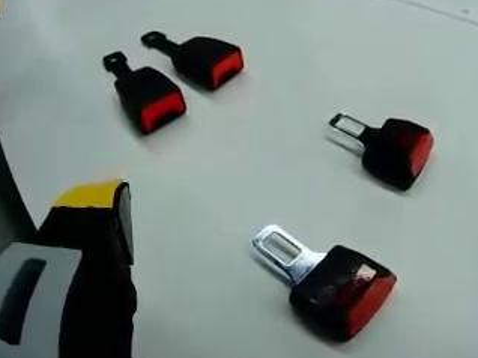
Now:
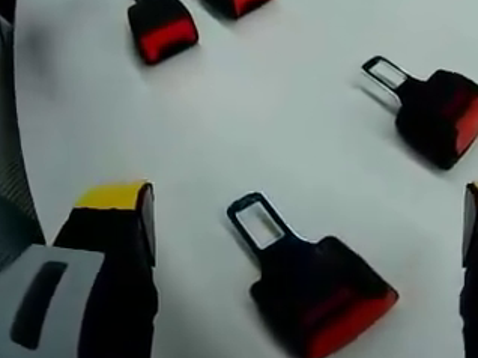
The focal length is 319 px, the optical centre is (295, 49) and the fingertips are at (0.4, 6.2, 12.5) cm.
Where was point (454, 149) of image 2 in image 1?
[411, 174]
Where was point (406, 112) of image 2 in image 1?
[369, 153]
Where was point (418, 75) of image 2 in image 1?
[374, 125]
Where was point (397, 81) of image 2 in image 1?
[358, 131]
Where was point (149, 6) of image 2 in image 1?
[134, 81]
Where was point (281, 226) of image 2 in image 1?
[297, 247]
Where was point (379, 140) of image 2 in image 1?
[350, 176]
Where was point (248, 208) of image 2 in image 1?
[268, 239]
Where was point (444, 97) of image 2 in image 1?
[398, 137]
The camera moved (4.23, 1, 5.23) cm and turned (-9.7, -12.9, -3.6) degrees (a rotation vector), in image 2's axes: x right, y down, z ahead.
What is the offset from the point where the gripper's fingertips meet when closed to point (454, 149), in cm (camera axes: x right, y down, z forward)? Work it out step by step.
Same point in image 1: (411, 174)
Lens distortion: too large to triangulate
Depth ≈ 15.6 cm
Right of the camera ≈ 8.9 cm
Down from the camera ≈ 5.6 cm
From the fingertips = (right, down, depth) - fingertips = (8.9, 5.6, 15.6) - (0.4, 6.2, 12.5) = (8.5, -0.6, 3.1) cm
Between the fingers? no
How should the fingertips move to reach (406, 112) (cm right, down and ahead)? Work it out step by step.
Same point in image 1: (369, 153)
Lens distortion: small
Without the rotation = (369, 153) rotated by (9.7, 12.9, 3.6) degrees = (440, 108)
Disparity in x = 440 - 406 = 34 px
Pixels from centre = 440 - 295 = 145 px
Depth = (focal length × move right - pixels from centre × move ahead) / disparity = (319 × 4.23 - 145 × 5.23) / 34 = (1349.37 - 758.35) / 34 = 591.02 / 34 = 17.4 cm
Right of the camera ≈ 6.4 cm
Down from the camera ≈ 3.6 cm
From the fingertips = (right, down, depth) - fingertips = (6.4, 3.6, 17.4) - (0.4, 6.2, 12.5) = (6.0, -2.6, 4.9) cm
Between the fingers? no
